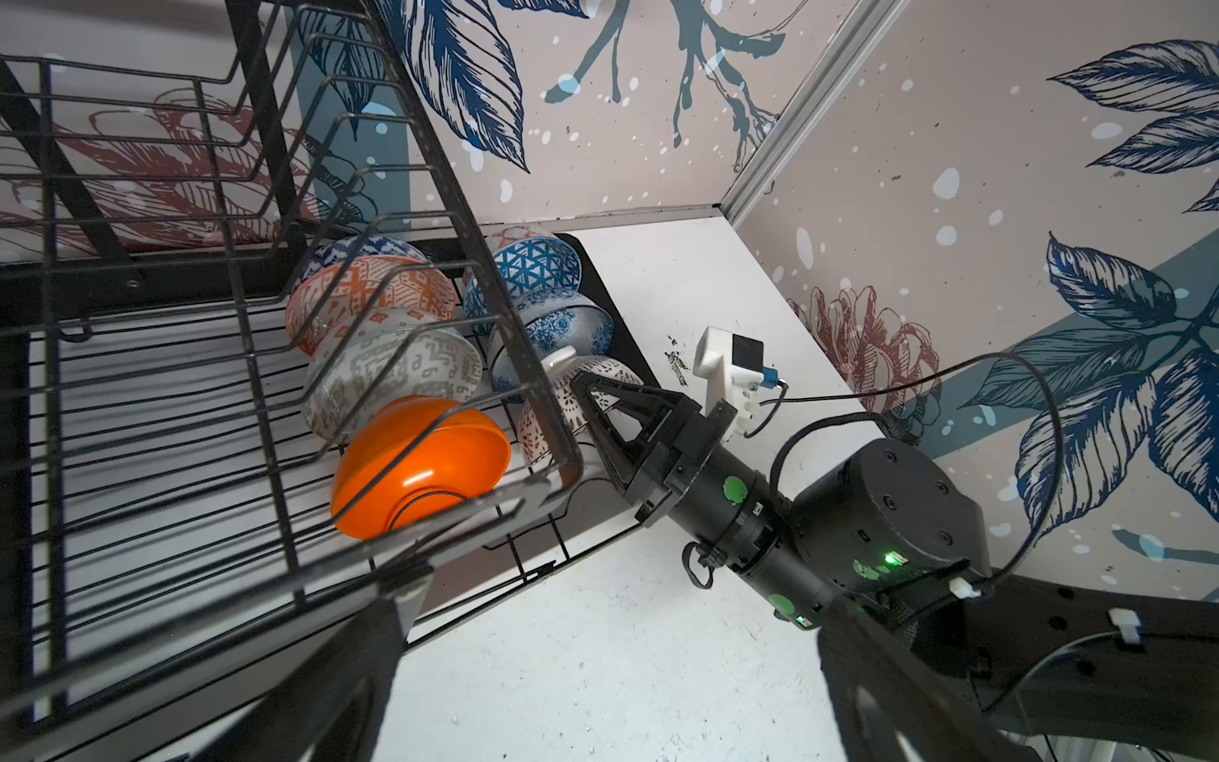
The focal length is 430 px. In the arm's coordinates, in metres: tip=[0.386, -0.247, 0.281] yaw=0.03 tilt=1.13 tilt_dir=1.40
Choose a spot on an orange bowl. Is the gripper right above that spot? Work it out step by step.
Orange bowl: at (454, 467)
Going straight down, the gripper lands at: (453, 681)
Gap right in the image ≈ -0.028 m
Gap up in the image ≈ 0.119 m
Image right, in the arm's axes = (cos(yaw), sin(yaw)) = (cos(0.03), sin(0.03)) = (1.000, 0.030)
Image up, in the arm's axes = (-sin(yaw), cos(yaw)) = (-0.030, 1.000)
Move = gap right × image right + gap up × image up = -0.028 × (1.000, 0.030) + 0.119 × (-0.030, 1.000) = (-0.032, 0.118) m
New position = tip + move = (0.386, -0.247) + (-0.032, 0.118) = (0.354, -0.129) m
Distance to move = √((-0.032)² + 0.118²) = 0.122 m
Lined up (within 0.02 m)? 0.122 ≥ 0.02, so no
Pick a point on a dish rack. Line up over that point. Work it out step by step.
Dish rack: at (159, 442)
Going straight down, the gripper lands at: (453, 681)
Gap right in the image ≈ -0.219 m
Gap up in the image ≈ 0.126 m
Image right, in the arm's axes = (cos(yaw), sin(yaw)) = (cos(0.03), sin(0.03)) = (1.000, 0.030)
Image up, in the arm's axes = (-sin(yaw), cos(yaw)) = (-0.030, 1.000)
Move = gap right × image right + gap up × image up = -0.219 × (1.000, 0.030) + 0.126 × (-0.030, 1.000) = (-0.223, 0.119) m
New position = tip + move = (0.386, -0.247) + (-0.223, 0.119) = (0.163, -0.128) m
Distance to move = √((-0.223)² + 0.119²) = 0.253 m
Lined up before the move (within 0.02 m)? 0.253 ≥ 0.02, so no
